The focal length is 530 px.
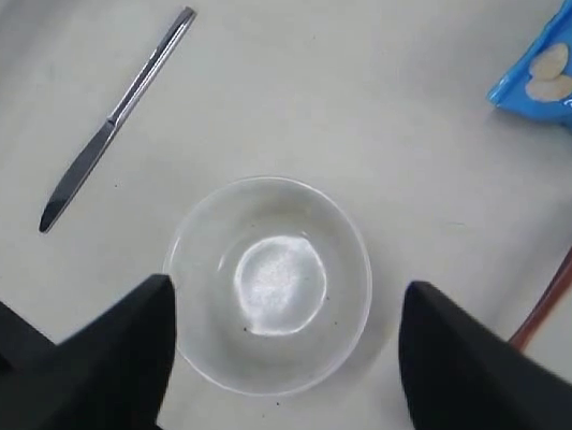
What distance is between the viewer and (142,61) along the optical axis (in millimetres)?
420

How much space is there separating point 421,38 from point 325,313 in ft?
0.673

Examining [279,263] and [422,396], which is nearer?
[422,396]

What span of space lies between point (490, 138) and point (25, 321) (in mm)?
360

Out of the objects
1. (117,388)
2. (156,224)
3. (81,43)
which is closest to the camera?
(117,388)

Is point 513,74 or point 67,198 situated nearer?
point 513,74

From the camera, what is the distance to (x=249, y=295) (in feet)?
1.178

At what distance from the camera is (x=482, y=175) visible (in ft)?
1.149

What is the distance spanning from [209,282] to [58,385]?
283 mm

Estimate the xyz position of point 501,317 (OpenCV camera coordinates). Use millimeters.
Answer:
(132, 62, 332)

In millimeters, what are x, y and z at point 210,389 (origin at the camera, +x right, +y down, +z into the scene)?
(-50, 116, 361)

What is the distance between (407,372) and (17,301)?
0.368m

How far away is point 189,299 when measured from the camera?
33.7cm

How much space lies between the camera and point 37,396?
0.225ft

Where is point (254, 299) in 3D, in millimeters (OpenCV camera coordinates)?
(-21, 56, 358)

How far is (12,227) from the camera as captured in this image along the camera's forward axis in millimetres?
416

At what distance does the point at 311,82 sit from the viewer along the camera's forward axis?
1.270 feet

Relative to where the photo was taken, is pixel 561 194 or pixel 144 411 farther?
pixel 561 194

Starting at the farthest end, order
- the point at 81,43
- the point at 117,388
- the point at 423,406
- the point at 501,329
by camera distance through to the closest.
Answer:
1. the point at 81,43
2. the point at 501,329
3. the point at 423,406
4. the point at 117,388

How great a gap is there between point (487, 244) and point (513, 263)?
19mm

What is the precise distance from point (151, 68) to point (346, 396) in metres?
0.282

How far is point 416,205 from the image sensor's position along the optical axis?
0.355 meters

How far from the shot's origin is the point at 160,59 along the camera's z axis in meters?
0.416
